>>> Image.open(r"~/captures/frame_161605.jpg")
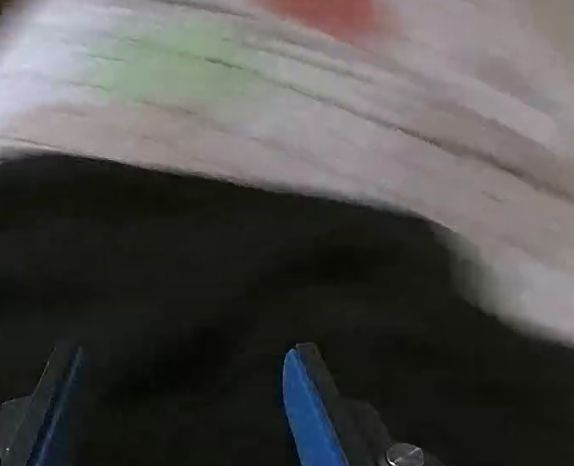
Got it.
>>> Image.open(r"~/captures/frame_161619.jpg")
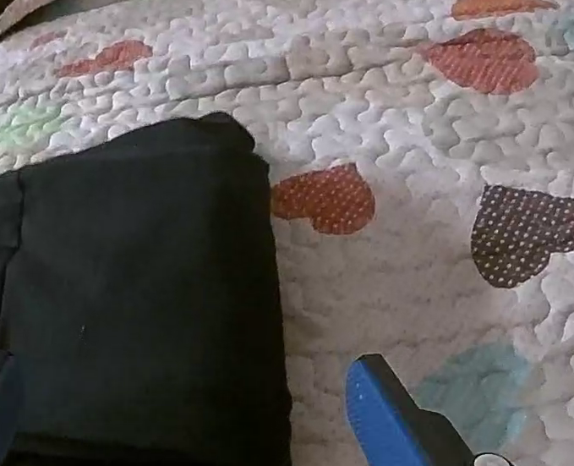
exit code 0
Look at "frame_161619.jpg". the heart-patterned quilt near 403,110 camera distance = 13.5 inches.
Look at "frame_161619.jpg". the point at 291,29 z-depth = 16.7 inches.
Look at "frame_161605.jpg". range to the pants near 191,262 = 8.4 inches.
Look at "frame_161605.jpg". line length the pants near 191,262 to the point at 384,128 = 5.1 inches.
